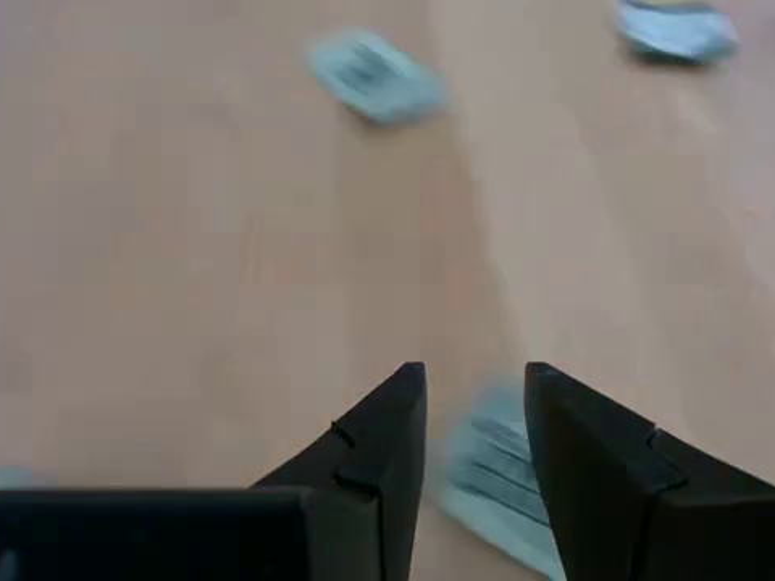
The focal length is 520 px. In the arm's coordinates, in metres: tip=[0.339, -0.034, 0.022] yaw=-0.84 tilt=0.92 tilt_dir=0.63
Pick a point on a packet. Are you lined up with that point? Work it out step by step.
Packet: pixel (493, 468)
Where the gripper would land, going straight down: (448, 428)
Offset right in the picture ≈ 0.011 m
Offset up in the picture ≈ -0.010 m
Picture right, in the arm's axes = (cos(yaw), sin(yaw)) = (cos(-0.84), sin(-0.84)) = (0.667, -0.745)
Picture up, in the arm's axes = (-sin(yaw), cos(yaw)) = (0.745, 0.667)
Move = offset right × picture right + offset up × picture up = 0.011 × (0.667, -0.745) + (-0.010) × (0.745, 0.667) = (0.000, -0.015) m
Target = tip + move = (0.339, -0.034) + (0.000, -0.015) = (0.339, -0.049) m
Distance to move = √(0.000² + (-0.015)²) = 0.015 m
Lined up (within 0.02 m)? 0.015 < 0.02, so yes
